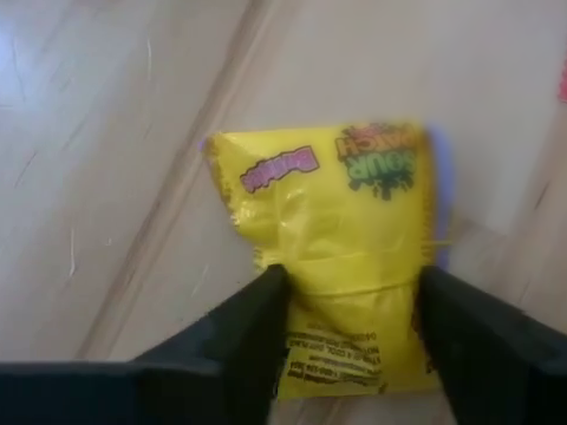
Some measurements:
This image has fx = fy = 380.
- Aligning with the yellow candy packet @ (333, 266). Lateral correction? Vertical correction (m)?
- 0.006 metres left, then 0.012 metres up
